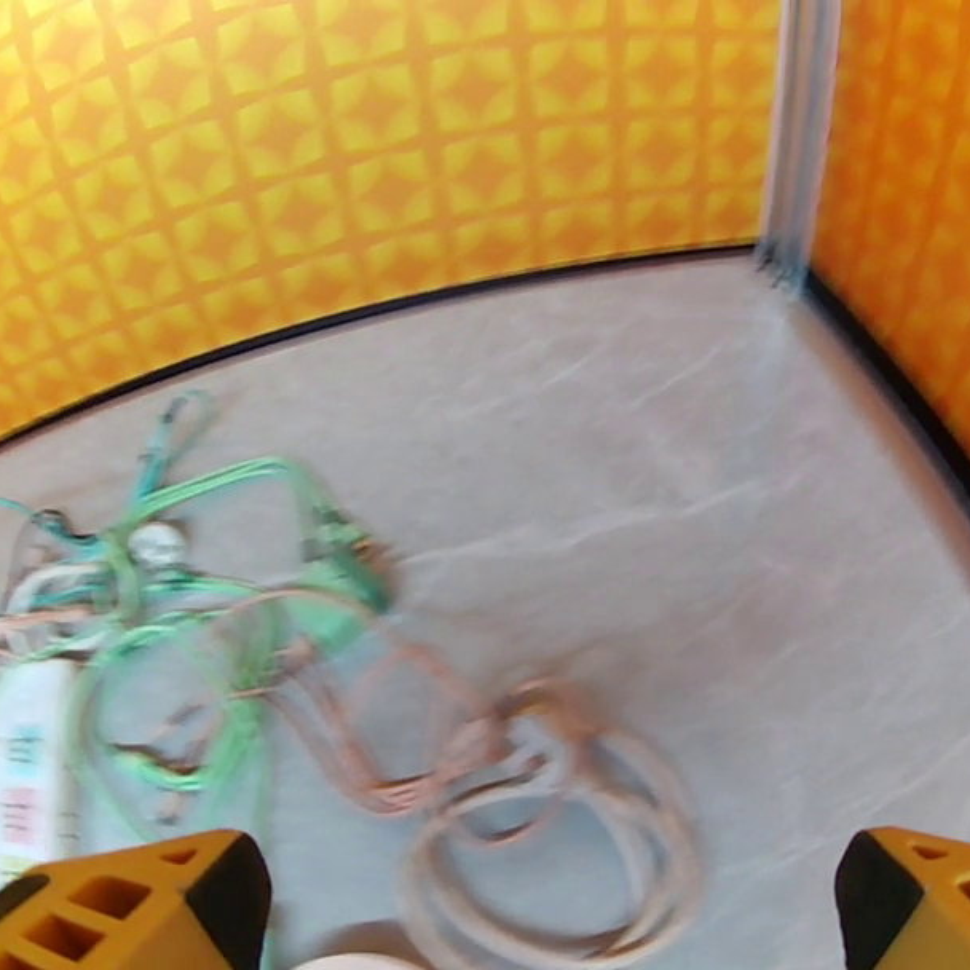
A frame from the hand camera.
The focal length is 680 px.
Along the direction of approach, how far does the white power strip located at column 18, row 769 lie ahead of the tips (centimeters)? Digits only.
Answer:
11.4
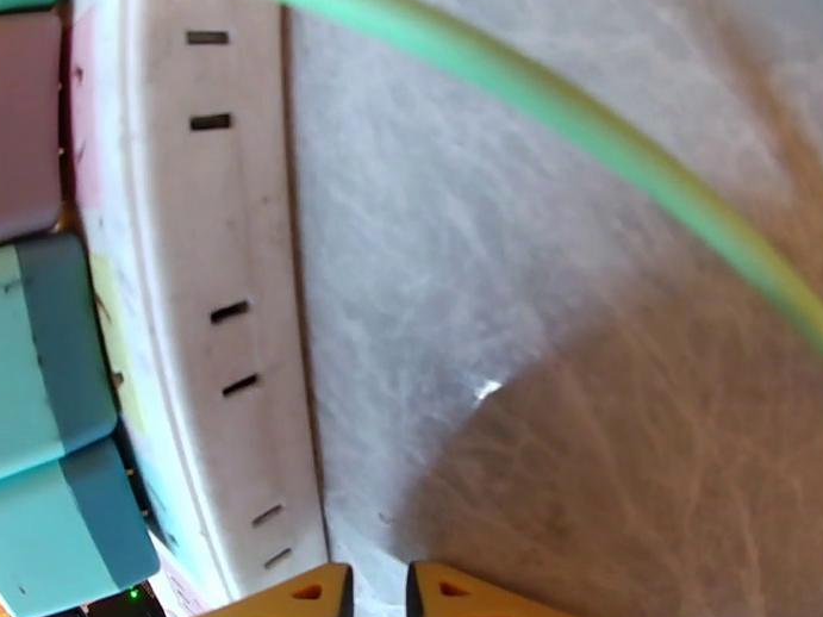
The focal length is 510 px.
Along the direction of approach, how far does the white power strip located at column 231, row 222 lie ahead of the tips (centimeters)? Digits only.
Answer:
1.4
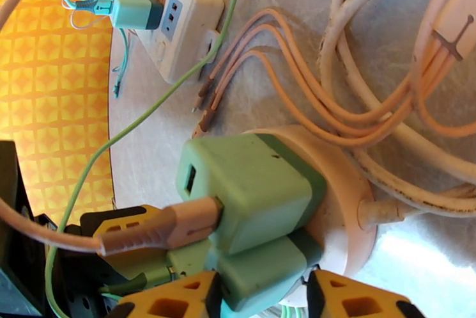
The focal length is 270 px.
Along the direction of approach, how far does the power strip located at column 175, row 25 lie ahead of the tips (centimeters)? Digits only.
Answer:
15.5
